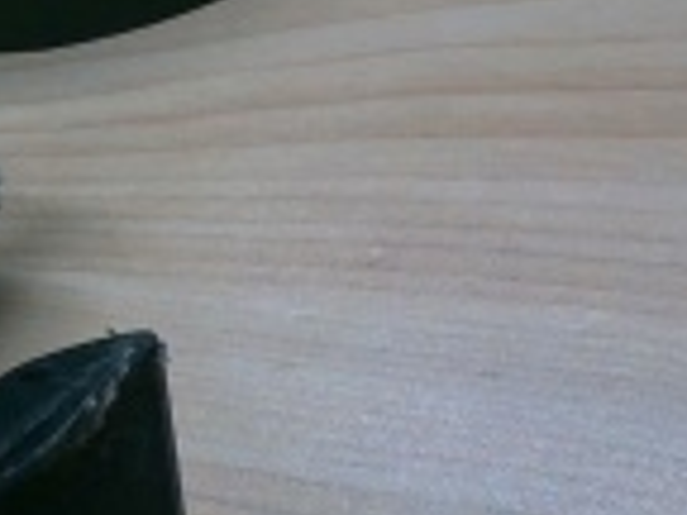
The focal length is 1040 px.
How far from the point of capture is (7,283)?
174 mm

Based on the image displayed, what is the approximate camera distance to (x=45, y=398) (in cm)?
8.3

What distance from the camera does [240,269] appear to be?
0.161 meters

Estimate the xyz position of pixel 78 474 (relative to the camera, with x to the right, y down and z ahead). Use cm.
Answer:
(-1.9, 1.6, 8.1)

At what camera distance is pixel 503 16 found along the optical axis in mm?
178

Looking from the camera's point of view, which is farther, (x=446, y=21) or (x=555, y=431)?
(x=446, y=21)

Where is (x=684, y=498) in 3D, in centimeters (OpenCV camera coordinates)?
(4.0, 2.8, 11.5)

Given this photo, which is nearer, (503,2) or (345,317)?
(345,317)

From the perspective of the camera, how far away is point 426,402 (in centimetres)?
13.5

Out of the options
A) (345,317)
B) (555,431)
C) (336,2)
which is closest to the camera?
(555,431)

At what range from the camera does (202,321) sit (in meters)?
0.156

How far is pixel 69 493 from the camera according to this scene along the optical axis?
0.262ft

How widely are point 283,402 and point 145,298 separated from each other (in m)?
0.032

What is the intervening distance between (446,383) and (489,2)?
0.253ft

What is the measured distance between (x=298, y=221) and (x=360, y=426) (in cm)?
3.9

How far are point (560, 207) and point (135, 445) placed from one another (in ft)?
0.262

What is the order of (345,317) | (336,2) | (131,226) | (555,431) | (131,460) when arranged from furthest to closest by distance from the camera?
(336,2), (131,226), (345,317), (555,431), (131,460)

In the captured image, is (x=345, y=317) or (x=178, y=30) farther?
(x=178, y=30)

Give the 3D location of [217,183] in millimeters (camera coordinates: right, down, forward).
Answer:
(-19, -11, 174)

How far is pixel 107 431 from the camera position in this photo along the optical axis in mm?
84

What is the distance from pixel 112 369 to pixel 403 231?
0.074 metres

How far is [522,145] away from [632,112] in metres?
0.018

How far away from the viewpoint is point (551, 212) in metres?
0.148
